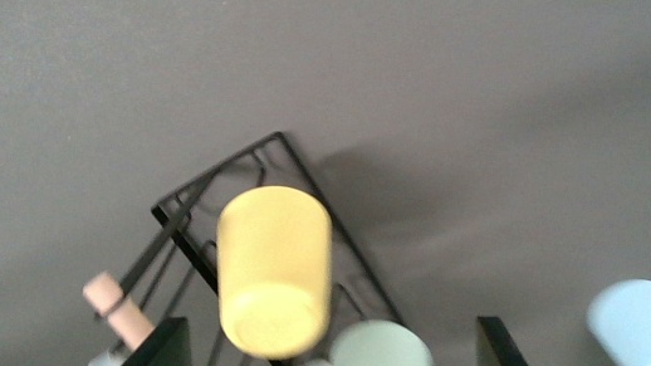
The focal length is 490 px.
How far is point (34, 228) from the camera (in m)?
0.429
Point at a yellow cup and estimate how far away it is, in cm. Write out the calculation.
Pixel: (274, 229)
Opposite edges: (273, 186), (273, 359)
Apparent size = 359 − 186 = 173 px
Actual size ≈ 11.5 cm
Distance from the camera = focal length × actual size ÷ apparent size = 490 × 11.5 ÷ 173 = 32.6 cm
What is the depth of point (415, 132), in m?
0.385
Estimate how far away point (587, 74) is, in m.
0.364
